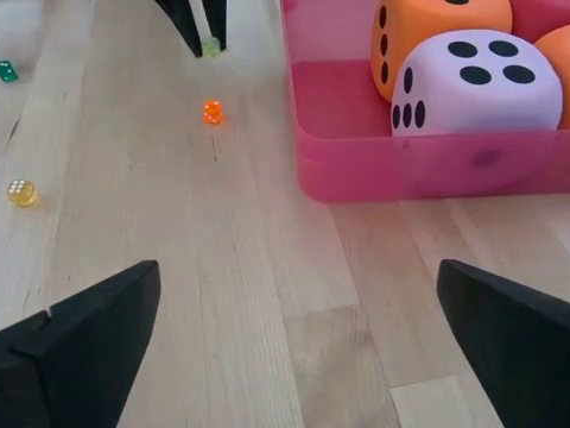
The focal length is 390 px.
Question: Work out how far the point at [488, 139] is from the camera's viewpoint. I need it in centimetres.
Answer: 22.3 cm

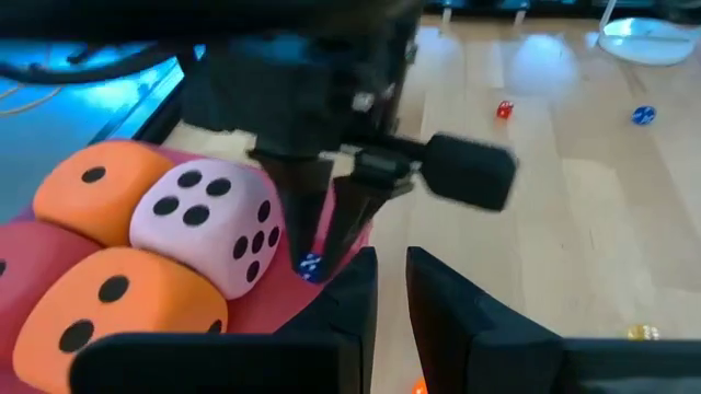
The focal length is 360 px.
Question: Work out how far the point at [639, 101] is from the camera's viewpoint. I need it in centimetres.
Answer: 42.0 cm

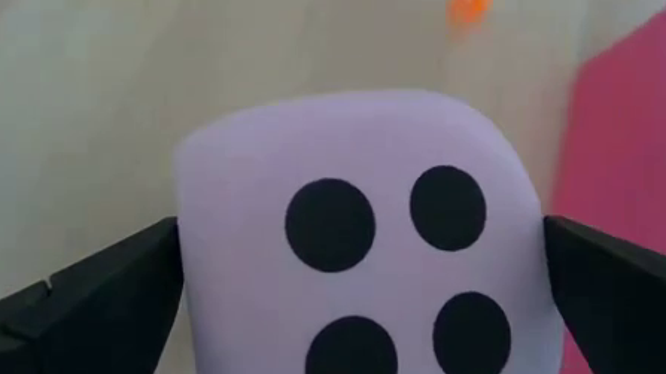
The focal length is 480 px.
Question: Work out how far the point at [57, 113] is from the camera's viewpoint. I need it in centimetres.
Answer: 16.1 cm

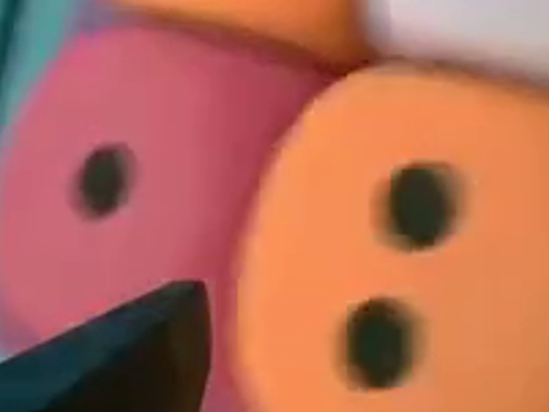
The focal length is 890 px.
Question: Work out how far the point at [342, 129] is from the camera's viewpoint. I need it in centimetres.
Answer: 17.3 cm

